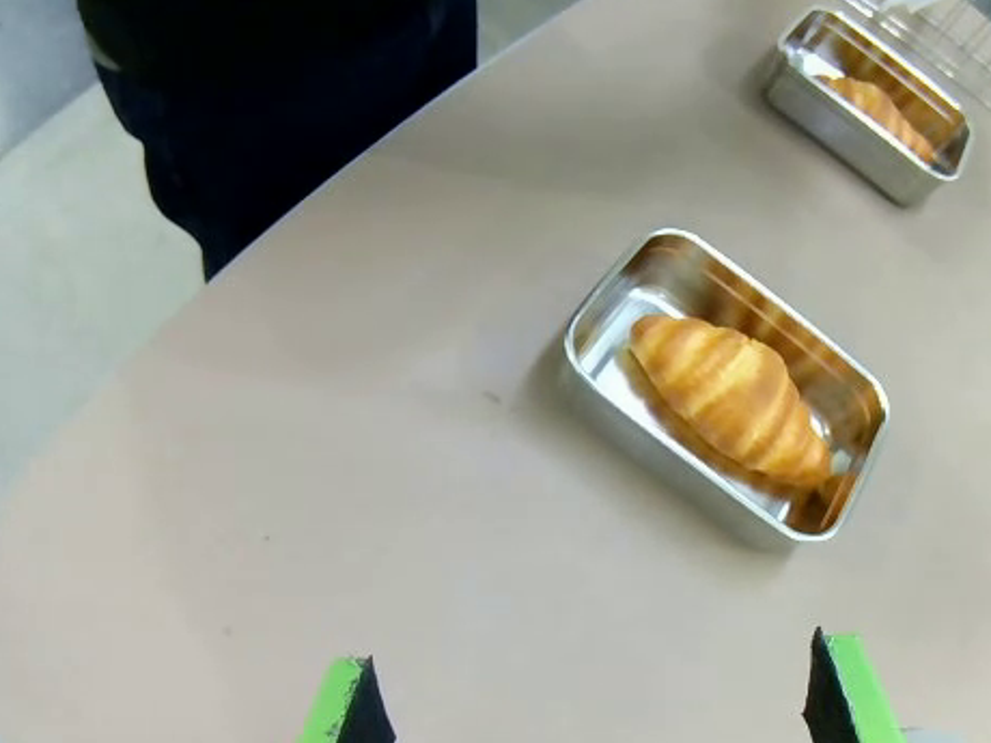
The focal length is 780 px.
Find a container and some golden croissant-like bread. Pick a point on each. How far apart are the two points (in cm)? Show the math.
Container: at (673, 274), depth: about 46.6 cm
Golden croissant-like bread: at (720, 382), depth: about 43.8 cm
Difference across the image: about 7.1 cm
Depth difference = 46.6 - 43.8 = 2.8 cm
Total distance = sqrt(difference across the image^2 + depth difference^2) = sqrt(7.1^2 + 2.8^2) = 7.6 cm
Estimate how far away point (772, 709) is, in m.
0.417
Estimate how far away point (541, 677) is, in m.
0.389
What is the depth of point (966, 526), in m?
0.508
